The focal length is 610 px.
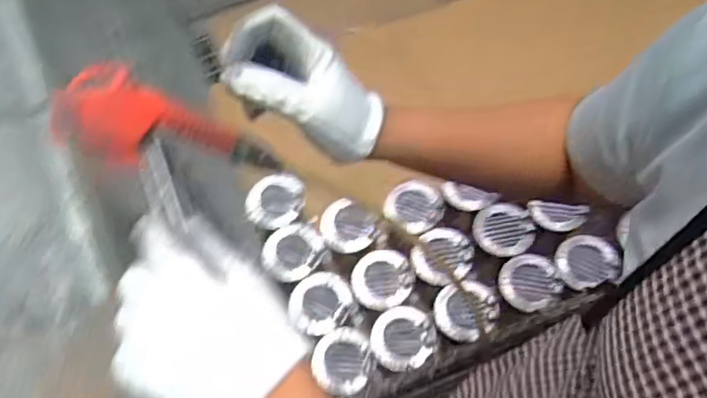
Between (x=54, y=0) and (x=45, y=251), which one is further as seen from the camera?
(x=54, y=0)

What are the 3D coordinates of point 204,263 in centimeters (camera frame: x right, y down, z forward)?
(-8.7, 3.7, 35.3)

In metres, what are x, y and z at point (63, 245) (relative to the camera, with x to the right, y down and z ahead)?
(-0.258, 0.041, 0.539)

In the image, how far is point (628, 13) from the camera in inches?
68.62

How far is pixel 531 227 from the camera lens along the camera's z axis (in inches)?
36.67

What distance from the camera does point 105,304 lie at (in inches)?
17.99

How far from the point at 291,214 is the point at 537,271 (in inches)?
15.57

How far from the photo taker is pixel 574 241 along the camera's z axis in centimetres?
93.4

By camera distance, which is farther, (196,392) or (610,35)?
(610,35)

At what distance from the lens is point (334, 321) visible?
88.5cm

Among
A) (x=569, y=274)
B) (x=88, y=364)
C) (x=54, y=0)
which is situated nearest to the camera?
(x=88, y=364)

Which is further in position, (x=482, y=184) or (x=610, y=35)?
(x=610, y=35)

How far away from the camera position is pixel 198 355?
344 millimetres

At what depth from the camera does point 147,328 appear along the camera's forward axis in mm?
354

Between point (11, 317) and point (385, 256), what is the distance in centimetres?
53.5

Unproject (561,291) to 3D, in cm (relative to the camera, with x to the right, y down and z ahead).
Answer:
(30.5, 13.6, 89.1)

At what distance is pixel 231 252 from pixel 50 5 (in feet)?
2.094

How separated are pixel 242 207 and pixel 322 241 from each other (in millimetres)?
137

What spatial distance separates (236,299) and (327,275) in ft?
1.878

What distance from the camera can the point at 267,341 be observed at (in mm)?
347

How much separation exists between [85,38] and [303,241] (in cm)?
44.4

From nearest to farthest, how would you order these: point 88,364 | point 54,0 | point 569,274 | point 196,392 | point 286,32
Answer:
point 196,392
point 286,32
point 88,364
point 54,0
point 569,274

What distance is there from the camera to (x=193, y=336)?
1.136 feet
